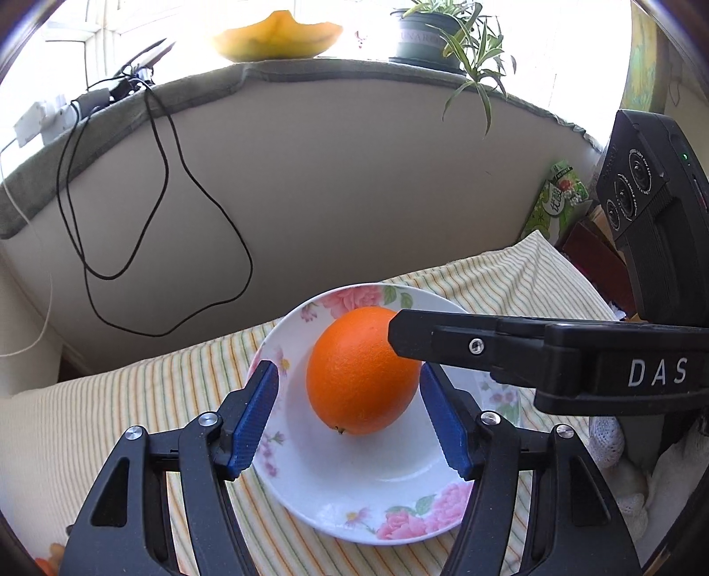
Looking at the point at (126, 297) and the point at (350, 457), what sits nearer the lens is the point at (350, 457).
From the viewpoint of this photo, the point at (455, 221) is 53.9 centimeters away.
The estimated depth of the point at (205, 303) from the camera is 40.0 centimeters.
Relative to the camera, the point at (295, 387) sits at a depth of 16.7 centimeters.
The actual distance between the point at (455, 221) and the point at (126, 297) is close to 63.2 centimeters.
